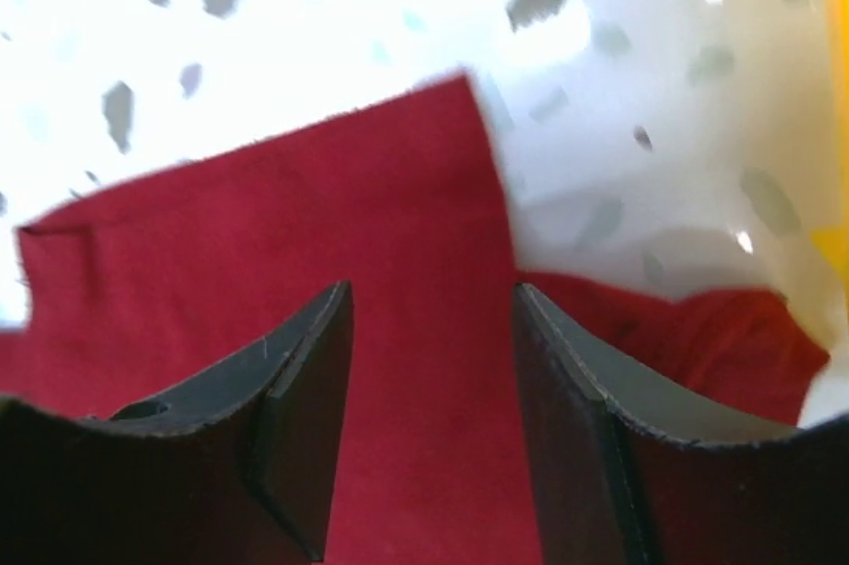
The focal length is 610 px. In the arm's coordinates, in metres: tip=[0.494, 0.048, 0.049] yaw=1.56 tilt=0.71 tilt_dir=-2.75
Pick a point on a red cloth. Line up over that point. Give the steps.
Red cloth: pixel (160, 273)
Spot straight below the gripper: (464, 262)
Offset right in the picture ≈ -0.109 m
Offset up in the picture ≈ -0.013 m
Picture right, in the arm's axes = (cos(yaw), sin(yaw)) = (cos(1.56), sin(1.56)) = (0.011, 1.000)
Picture up, in the arm's axes = (-sin(yaw), cos(yaw)) = (-1.000, 0.011)
Move = offset right × picture right + offset up × picture up = -0.109 × (0.011, 1.000) + (-0.013) × (-1.000, 0.011) = (0.012, -0.109) m
Target = tip + move = (0.494, 0.048) + (0.012, -0.109) = (0.506, -0.061) m
Length of the move = √(0.012² + (-0.109)²) = 0.110 m
Lined up to begin with (within 0.02 m)? 0.110 ≥ 0.02, so no
